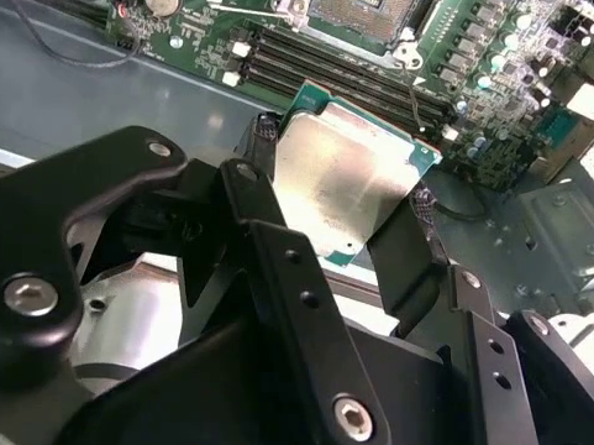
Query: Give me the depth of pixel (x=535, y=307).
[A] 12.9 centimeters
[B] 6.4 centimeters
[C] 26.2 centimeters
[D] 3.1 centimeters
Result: [C]
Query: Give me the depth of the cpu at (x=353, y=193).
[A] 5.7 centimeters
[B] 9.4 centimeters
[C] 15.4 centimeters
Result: [C]
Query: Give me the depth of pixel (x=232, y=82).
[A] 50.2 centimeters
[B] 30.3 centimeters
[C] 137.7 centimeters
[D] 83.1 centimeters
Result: [B]
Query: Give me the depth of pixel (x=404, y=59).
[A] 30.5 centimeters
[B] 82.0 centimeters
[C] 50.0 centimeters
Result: [A]
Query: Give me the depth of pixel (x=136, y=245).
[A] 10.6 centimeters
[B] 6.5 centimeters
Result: [A]
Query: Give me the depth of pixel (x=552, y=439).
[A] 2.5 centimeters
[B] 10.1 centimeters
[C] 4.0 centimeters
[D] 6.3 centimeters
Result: [B]
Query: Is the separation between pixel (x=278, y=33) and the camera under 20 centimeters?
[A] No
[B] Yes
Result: [A]
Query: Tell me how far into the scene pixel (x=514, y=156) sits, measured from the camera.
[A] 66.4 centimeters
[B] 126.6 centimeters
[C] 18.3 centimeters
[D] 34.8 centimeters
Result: [D]
